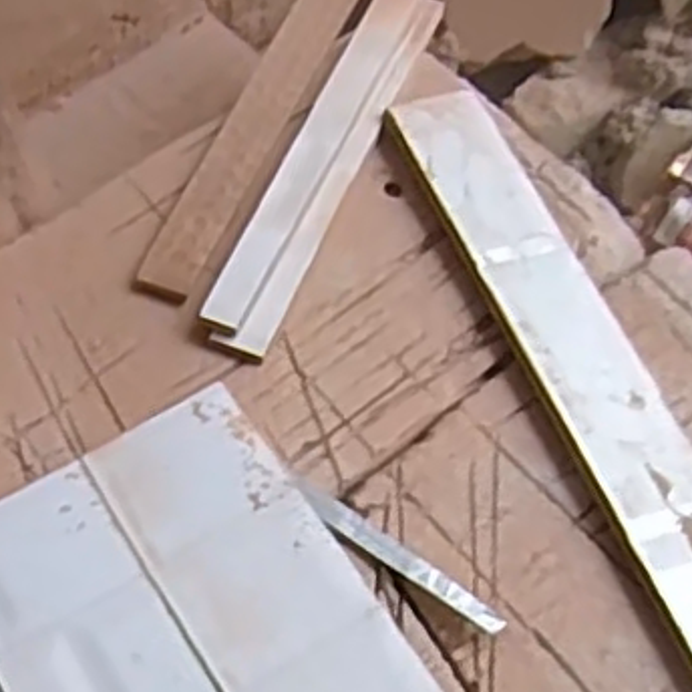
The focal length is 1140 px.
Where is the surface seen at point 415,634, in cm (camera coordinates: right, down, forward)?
(2.7, 11.6, 45.6)

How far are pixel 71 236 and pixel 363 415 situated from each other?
17.1cm

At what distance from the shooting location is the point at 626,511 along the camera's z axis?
18.62 inches

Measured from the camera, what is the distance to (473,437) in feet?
1.661

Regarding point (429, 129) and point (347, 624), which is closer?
point (347, 624)

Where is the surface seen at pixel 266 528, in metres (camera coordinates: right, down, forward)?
(-0.033, 0.075, 0.462)

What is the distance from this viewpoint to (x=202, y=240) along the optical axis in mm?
544

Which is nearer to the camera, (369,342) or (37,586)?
(37,586)

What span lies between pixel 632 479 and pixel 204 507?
177mm

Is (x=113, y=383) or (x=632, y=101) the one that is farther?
(x=632, y=101)

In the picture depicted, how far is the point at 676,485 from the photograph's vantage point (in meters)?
0.486

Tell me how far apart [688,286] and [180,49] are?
1.175 feet

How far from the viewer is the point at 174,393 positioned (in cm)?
50.5

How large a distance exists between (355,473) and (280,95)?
8.54 inches

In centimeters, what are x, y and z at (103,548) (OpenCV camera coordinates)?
(-9.9, 8.2, 45.2)

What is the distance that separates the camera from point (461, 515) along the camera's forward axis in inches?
19.06

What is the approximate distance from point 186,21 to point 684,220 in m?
0.332

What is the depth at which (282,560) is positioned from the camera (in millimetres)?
455

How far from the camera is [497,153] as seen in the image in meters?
0.577

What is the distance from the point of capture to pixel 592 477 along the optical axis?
49.0 centimetres

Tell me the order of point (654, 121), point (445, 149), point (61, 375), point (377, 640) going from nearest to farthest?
point (377, 640)
point (61, 375)
point (445, 149)
point (654, 121)

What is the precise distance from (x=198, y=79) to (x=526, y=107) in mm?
211

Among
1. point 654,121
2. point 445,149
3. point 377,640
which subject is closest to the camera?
point 377,640
